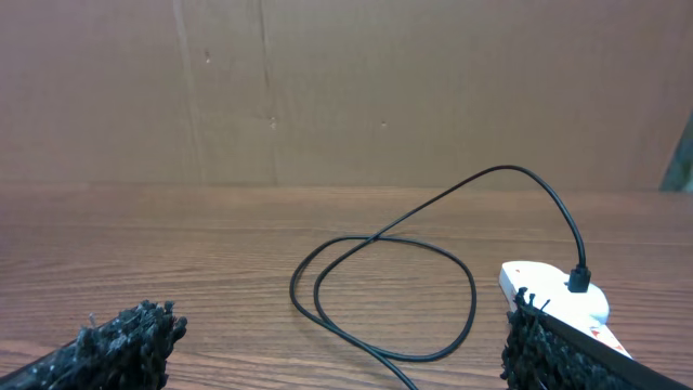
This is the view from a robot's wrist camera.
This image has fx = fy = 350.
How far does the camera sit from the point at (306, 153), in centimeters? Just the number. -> 63.2
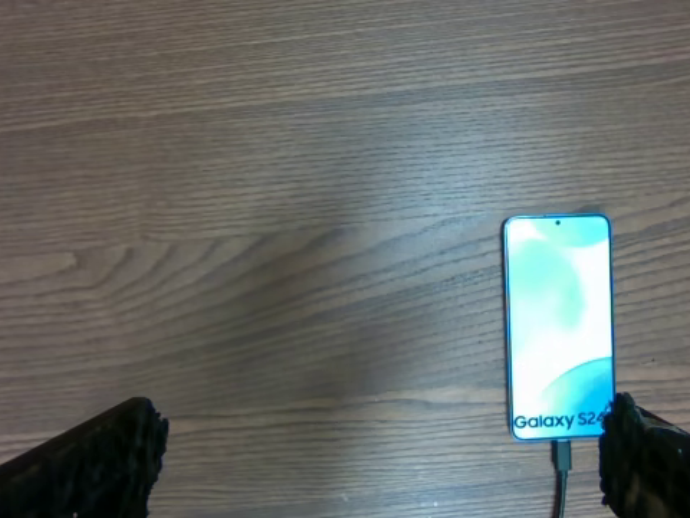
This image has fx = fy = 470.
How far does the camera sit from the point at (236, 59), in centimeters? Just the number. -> 33.3
